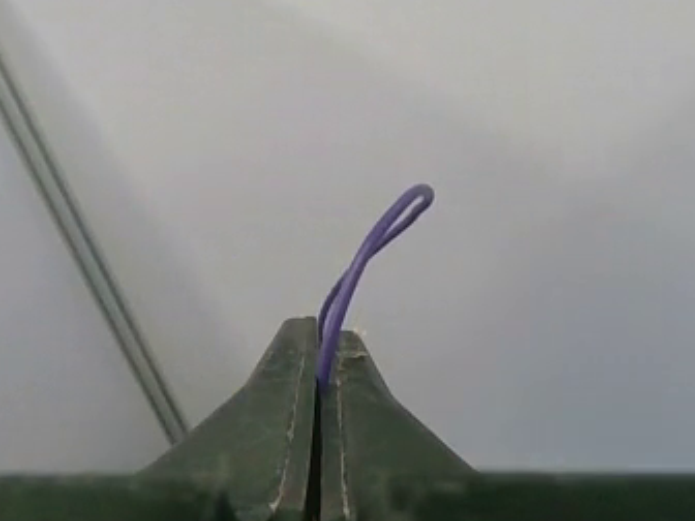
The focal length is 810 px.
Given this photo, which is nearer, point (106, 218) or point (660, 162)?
point (660, 162)

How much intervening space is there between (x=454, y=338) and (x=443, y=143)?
22.2cm

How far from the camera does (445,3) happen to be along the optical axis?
660 millimetres

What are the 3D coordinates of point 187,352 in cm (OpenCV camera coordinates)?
(-21.3, 12.2, 107.1)

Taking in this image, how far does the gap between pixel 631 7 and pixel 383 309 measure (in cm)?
40.0

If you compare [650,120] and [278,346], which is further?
[650,120]

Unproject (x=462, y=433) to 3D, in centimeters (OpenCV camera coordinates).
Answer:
(12.9, 19.5, 91.8)

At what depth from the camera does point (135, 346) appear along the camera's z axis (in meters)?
1.084

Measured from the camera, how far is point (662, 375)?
75.6 cm

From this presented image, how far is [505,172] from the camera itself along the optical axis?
0.716 meters

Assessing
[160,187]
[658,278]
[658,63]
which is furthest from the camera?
[160,187]

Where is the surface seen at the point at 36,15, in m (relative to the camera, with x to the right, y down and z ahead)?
(-0.336, -0.264, 0.861)

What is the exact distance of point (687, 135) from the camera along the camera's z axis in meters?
0.628

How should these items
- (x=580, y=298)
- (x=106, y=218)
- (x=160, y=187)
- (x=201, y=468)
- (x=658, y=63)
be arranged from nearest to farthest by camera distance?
(x=201, y=468), (x=658, y=63), (x=580, y=298), (x=160, y=187), (x=106, y=218)

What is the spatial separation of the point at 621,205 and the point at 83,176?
0.622 m

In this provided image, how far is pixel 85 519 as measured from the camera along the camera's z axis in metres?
0.034

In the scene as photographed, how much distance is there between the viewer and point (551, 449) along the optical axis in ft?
2.857

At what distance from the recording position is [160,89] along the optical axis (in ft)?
2.761

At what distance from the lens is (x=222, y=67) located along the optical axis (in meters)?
0.791

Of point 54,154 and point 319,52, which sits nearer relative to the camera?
point 319,52

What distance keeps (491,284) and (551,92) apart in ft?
0.678

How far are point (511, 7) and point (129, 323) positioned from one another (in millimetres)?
668
